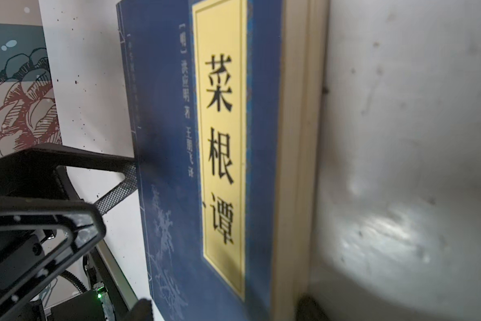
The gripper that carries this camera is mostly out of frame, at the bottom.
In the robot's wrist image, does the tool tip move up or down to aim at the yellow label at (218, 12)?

up

